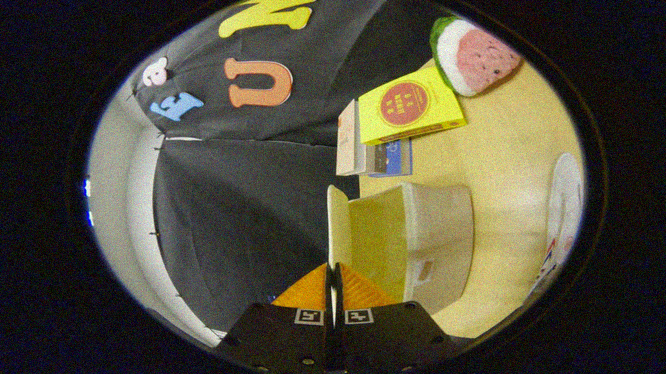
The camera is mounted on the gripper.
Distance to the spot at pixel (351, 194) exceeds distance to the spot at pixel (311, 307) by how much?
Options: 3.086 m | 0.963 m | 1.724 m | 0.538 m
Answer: 0.963 m
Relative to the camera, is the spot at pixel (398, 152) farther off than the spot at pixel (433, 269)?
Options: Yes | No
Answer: Yes
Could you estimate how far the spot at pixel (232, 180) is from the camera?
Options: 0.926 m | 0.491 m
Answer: 0.926 m
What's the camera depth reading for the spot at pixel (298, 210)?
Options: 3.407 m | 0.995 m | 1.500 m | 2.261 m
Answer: 0.995 m
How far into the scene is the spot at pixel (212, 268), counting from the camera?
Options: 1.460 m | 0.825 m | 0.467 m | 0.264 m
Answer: 0.825 m
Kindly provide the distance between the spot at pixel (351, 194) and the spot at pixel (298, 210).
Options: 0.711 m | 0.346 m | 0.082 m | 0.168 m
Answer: 0.346 m
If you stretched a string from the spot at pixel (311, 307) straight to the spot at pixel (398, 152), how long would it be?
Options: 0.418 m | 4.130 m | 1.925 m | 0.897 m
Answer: 0.418 m
